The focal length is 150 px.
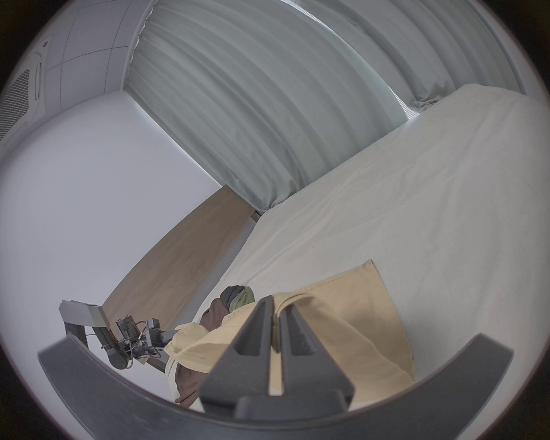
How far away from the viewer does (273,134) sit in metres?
1.008

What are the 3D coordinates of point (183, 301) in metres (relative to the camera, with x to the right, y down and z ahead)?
(-0.569, 0.504, 0.772)

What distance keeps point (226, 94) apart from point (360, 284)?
1.321 metres

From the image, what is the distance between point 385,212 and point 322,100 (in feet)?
2.652

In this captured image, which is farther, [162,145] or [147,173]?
[162,145]

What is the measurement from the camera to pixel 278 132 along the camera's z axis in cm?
97.8

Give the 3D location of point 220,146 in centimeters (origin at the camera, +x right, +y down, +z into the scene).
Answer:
(-47.3, -64.7, 117.5)

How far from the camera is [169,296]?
73.4cm

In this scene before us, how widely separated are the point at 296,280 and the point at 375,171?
52.5cm

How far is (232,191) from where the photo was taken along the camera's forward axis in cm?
140.5

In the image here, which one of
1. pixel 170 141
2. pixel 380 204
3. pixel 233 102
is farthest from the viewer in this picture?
pixel 170 141

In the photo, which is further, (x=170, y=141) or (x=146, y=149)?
(x=170, y=141)

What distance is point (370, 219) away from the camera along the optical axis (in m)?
0.368

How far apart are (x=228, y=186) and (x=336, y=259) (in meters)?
1.280

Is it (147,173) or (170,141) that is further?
(170,141)

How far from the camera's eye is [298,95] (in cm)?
75.1

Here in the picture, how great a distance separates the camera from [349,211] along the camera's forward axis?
0.475 meters

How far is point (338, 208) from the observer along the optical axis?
53.7 centimetres

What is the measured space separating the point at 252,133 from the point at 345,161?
2.287ft

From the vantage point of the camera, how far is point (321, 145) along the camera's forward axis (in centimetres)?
92.3

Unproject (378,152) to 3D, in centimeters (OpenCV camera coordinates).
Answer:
(52.3, -34.3, 61.2)

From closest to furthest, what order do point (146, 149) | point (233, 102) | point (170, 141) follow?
point (233, 102)
point (146, 149)
point (170, 141)

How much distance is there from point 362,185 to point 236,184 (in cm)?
112.6
